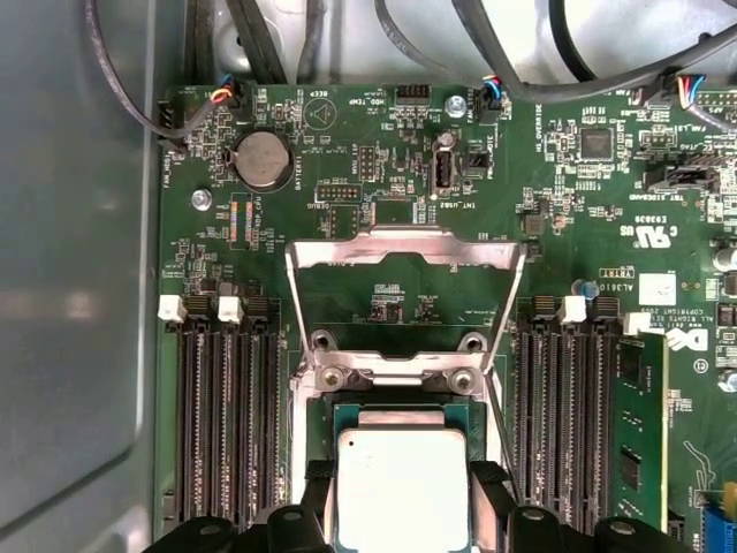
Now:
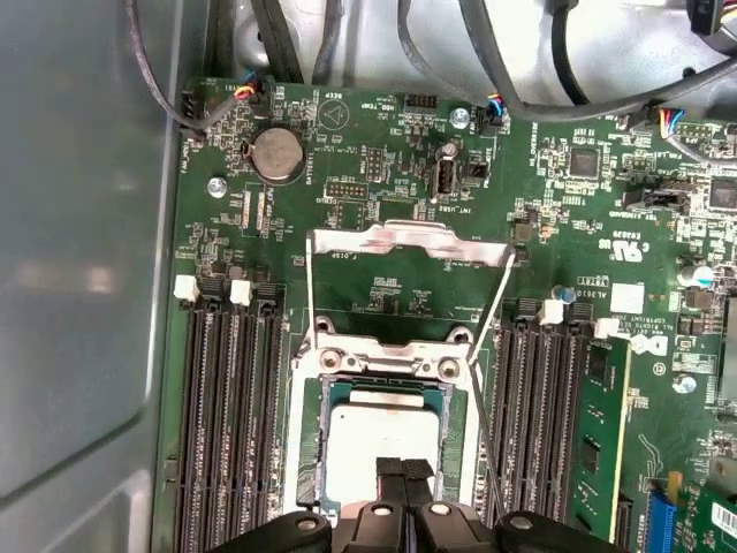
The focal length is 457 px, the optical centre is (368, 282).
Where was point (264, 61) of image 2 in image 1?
[245, 65]
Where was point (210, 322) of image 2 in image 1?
[201, 343]
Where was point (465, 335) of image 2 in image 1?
[479, 342]
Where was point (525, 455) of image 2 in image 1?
[556, 471]
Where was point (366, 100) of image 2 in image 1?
[354, 96]
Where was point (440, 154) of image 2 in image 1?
[437, 146]
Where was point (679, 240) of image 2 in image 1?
[712, 220]
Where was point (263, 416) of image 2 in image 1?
[263, 443]
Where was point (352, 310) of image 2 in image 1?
[354, 321]
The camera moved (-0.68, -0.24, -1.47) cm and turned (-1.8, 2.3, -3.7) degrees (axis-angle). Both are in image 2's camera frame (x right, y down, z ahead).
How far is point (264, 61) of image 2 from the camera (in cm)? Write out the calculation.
Match in image 1: (245, 65)
Lens distortion: small
Without the rotation = (245, 65) rotated by (1.8, -2.3, 3.7) degrees = (238, 36)
Disparity in x = 238 - 264 = -26 px
Pixels from centre = 238 - 368 = -130 px
Depth = (focal length * move right - pixels from centre * move ahead) / disparity = (457 * (-0.68) - (-130) * (-1.47)) / (-26) = (-310.76 - 191.1) / (-26) = -501.86 / (-26) = 19.3 cm
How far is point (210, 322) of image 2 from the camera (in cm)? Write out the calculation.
Match in image 1: (201, 343)
Lens distortion: small
Without the rotation = (201, 343) rotated by (1.8, -2.3, 3.7) degrees = (177, 318)
Disparity in x = 177 - 210 = -33 px
Pixels from centre = 177 - 368 = -191 px
Depth = (focal length * move right - pixels from centre * move ahead) / disparity = (457 * (-0.68) - (-191) * (-1.47)) / (-33) = (-310.76 - 280.77) / (-33) = -591.53 / (-33) = 17.9 cm
